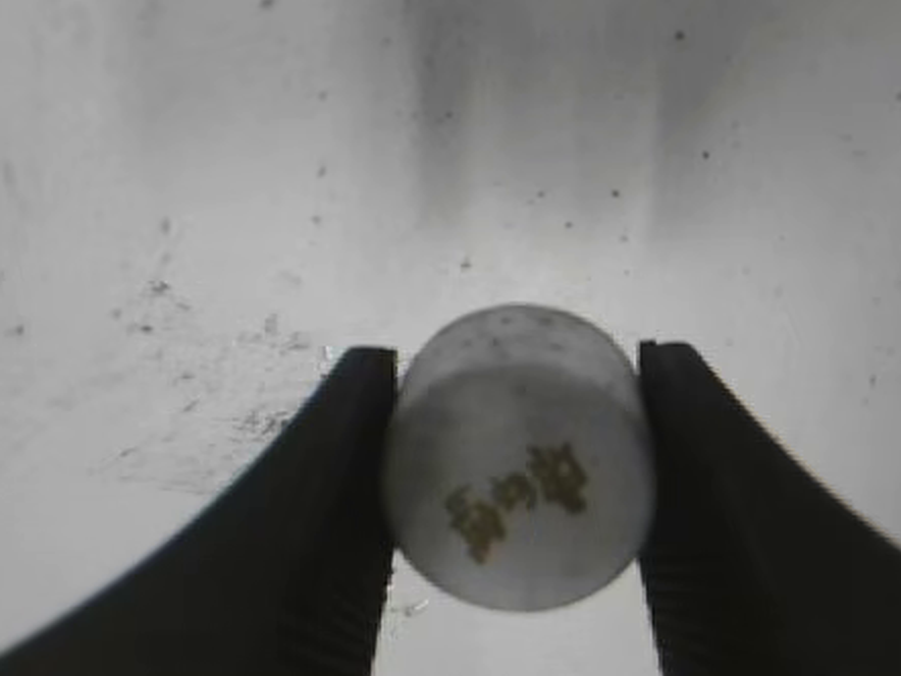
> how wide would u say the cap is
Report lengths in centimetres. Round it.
3 centimeters.
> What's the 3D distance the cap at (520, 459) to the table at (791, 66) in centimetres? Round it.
7 centimeters.
